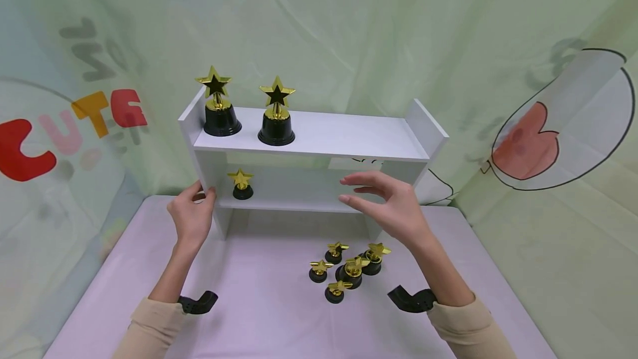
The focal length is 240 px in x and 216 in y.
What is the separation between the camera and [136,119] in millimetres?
553

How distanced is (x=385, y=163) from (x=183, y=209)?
0.487m

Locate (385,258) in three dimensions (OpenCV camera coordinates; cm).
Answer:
(17.4, 22.8, 64.0)

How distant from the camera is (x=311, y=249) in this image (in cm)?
64.8

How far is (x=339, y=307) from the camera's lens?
1.769 ft

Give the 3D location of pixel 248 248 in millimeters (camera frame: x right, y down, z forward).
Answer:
(-190, 205, 631)

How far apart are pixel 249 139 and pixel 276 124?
59mm

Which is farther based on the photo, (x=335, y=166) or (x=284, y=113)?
(x=335, y=166)

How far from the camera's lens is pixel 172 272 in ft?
1.214

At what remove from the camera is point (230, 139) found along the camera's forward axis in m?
0.403

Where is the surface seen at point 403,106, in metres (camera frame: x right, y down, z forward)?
(0.179, -0.172, 0.525)

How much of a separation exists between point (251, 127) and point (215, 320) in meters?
0.443

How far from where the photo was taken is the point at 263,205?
0.543m

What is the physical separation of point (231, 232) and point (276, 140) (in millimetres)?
390

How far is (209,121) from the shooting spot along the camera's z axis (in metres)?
0.402

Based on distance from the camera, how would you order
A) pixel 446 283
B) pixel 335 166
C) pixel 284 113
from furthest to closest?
pixel 335 166 > pixel 284 113 > pixel 446 283

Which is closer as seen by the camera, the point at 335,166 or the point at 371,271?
the point at 371,271

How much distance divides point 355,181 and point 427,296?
208mm

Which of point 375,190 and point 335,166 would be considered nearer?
point 375,190

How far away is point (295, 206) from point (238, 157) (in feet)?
0.680

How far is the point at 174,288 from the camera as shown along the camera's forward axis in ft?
1.209

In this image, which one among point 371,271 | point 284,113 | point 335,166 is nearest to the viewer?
point 284,113

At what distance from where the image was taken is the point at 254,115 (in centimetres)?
45.4
